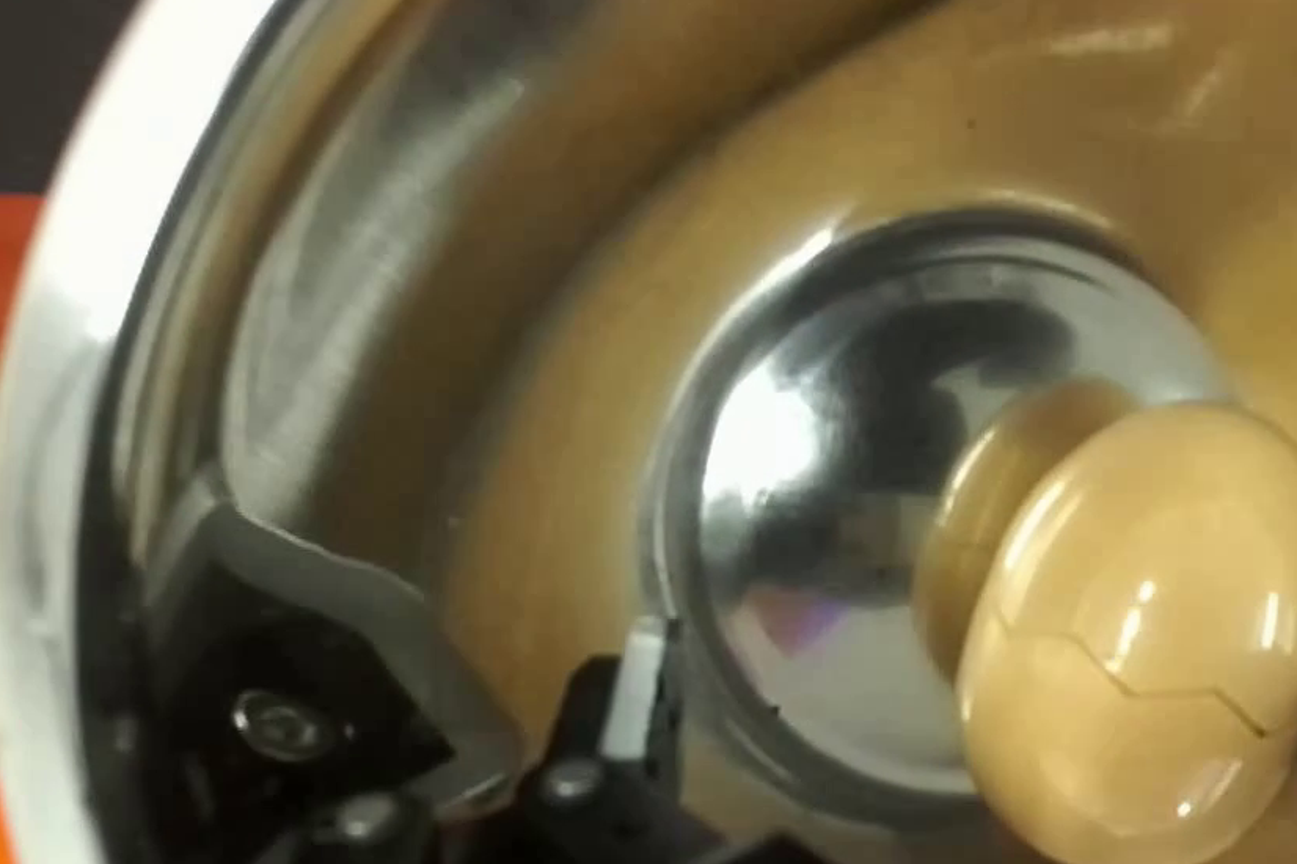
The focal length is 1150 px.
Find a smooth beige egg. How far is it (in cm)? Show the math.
Pixel: (1162, 599)
Opposite edges: (1057, 858), (1253, 417)
Size in pixels = sqrt((1253 - 1057)^2 + (858 - 417)^2) = 483 px
Real size ≈ 6.1 cm
Depth = focal length * real size / size in pixels = 1150 * 6.1 / 483 = 14.5 cm
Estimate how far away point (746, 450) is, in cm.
16.9
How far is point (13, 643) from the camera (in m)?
0.10
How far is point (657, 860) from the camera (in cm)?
10.3
